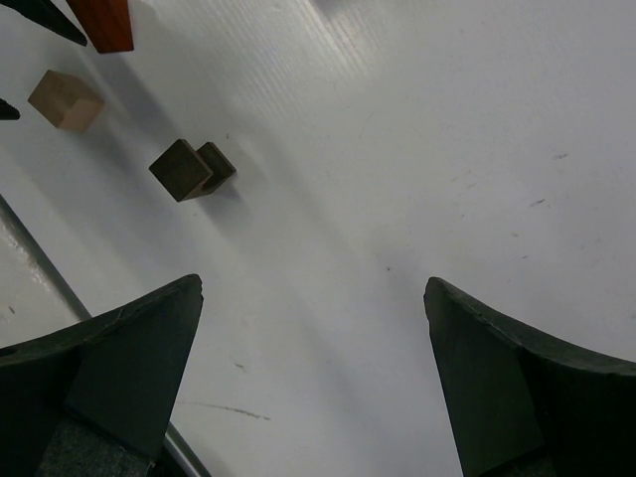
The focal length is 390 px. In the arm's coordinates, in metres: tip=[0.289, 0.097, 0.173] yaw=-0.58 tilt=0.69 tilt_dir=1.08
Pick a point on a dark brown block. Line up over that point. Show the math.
Dark brown block: at (189, 173)
Going straight down, the gripper lands at: (338, 220)
Gap right in the picture: about -0.093 m
Gap up in the picture: about 0.038 m
Picture right, in the arm's axes = (cos(yaw), sin(yaw)) = (cos(-0.58), sin(-0.58)) = (0.836, -0.548)
Picture up, in the arm's axes = (-sin(yaw), cos(yaw)) = (0.548, 0.836)
Move = gap right * picture right + gap up * picture up = -0.093 * (0.836, -0.548) + 0.038 * (0.548, 0.836) = (-0.057, 0.083) m
New position = tip + move = (0.289, 0.097) + (-0.057, 0.083) = (0.232, 0.180) m
Distance to move = sqrt((-0.057)^2 + 0.083^2) = 0.101 m
Lined up before the move (within 0.02 m)? 0.101 >= 0.02, so no
